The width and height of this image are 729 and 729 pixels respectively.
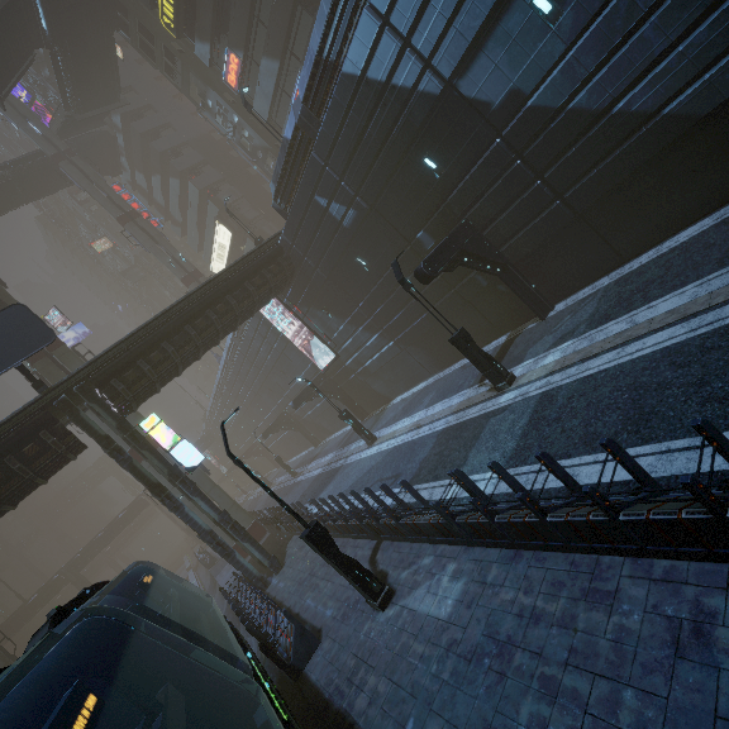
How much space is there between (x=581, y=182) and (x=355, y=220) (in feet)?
32.0

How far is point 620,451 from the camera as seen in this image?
5692 mm

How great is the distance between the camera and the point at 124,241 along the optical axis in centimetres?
6931

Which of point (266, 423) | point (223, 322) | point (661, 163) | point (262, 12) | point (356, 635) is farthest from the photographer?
point (266, 423)

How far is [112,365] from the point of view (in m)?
17.8

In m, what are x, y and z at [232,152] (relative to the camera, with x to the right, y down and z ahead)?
(-16.51, -26.44, 49.84)

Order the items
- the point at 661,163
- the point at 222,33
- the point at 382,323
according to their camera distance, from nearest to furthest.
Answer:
the point at 661,163, the point at 382,323, the point at 222,33

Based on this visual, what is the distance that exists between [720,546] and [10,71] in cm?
4551

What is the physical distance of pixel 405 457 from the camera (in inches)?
646

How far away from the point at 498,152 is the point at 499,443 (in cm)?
947

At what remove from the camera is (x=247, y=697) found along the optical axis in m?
5.68

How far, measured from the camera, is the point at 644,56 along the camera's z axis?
9.82 m

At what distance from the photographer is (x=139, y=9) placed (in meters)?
33.6

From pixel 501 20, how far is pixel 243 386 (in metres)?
39.2

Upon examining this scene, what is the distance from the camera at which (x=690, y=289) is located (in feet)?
30.5

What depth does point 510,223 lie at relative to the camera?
14625mm

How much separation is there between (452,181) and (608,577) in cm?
1363

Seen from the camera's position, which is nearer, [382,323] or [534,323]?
[534,323]

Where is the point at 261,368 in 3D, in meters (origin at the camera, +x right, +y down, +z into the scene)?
(-9.78, 0.38, 38.29)

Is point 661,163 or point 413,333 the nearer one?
point 661,163

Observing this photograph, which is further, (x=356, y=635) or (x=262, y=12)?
(x=262, y=12)

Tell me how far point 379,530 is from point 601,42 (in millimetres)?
14282

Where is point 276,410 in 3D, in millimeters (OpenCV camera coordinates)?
(-9374, 4865, 43114)
